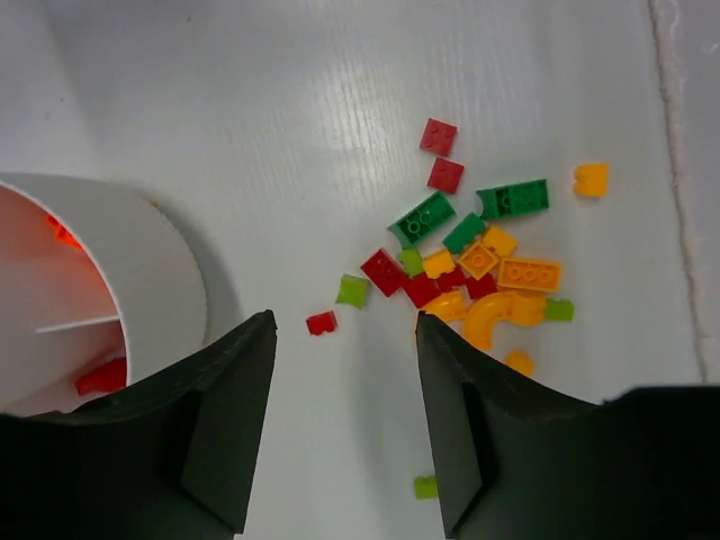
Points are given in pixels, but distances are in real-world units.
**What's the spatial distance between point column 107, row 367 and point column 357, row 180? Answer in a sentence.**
The distance of point column 107, row 367 from point column 357, row 180 is about 172mm.

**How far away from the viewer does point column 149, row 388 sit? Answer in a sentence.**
Along the camera's viewing axis, point column 149, row 388 is 85mm out.

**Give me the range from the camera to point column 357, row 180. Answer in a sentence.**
Along the camera's viewing axis, point column 357, row 180 is 250mm out.

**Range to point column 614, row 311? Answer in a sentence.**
The z-distance from the camera to point column 614, row 311 is 243mm.

